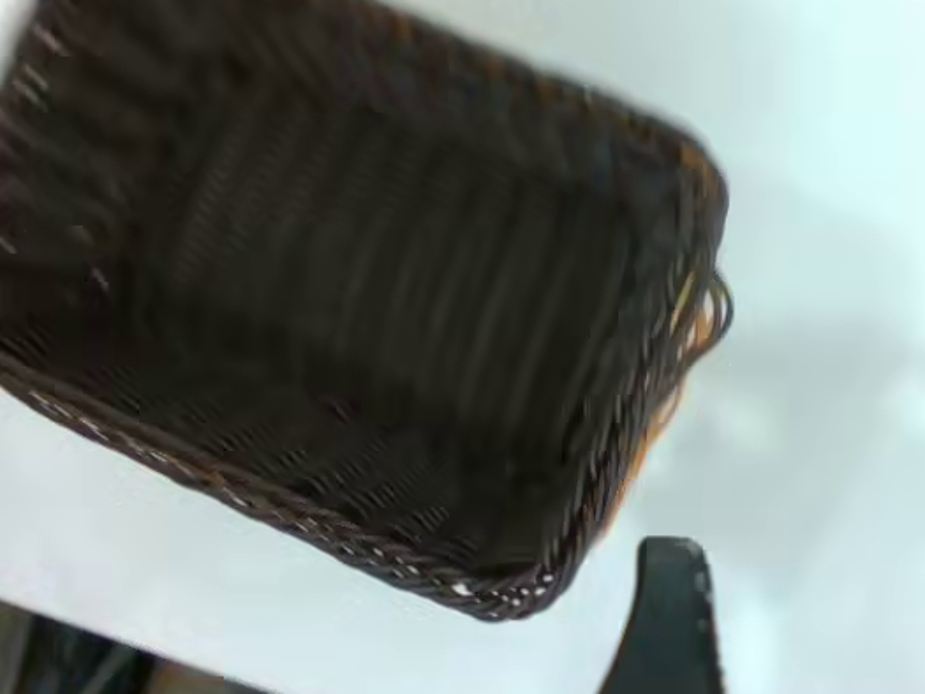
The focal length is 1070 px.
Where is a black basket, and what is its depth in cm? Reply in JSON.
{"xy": [351, 277], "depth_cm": 53.0}
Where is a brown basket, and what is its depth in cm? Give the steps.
Pixel: (677, 346)
Edge pixels: (226, 502), (442, 28)
Size in pixels = √((442 - 226)² + (502 - 28)²) = 521 px
Physical size ≈ 20.8 cm
Distance from the camera = focal length · physical size / size in pixels = 1070 · 20.8 / 521 = 42.7 cm
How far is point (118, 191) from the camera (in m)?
0.53
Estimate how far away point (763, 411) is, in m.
0.53
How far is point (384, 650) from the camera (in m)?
0.55
